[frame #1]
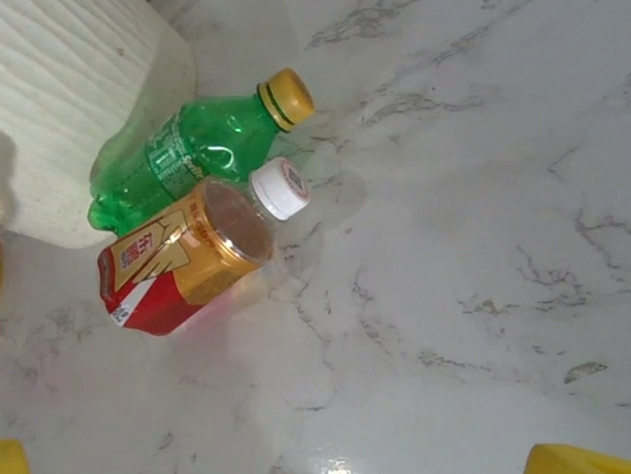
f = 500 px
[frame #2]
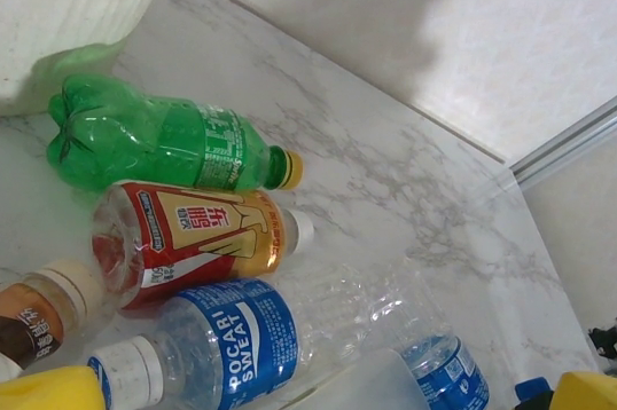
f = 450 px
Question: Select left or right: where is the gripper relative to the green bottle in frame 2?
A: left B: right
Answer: B: right

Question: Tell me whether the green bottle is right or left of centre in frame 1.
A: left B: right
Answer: A: left

